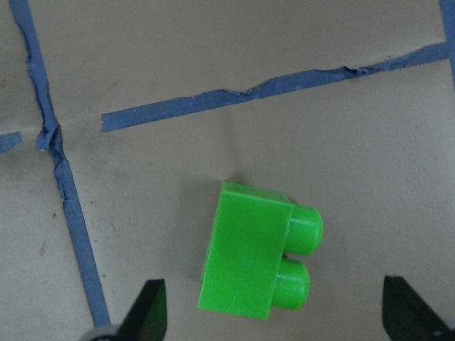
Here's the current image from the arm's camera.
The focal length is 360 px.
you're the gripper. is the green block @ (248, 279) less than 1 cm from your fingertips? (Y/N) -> N
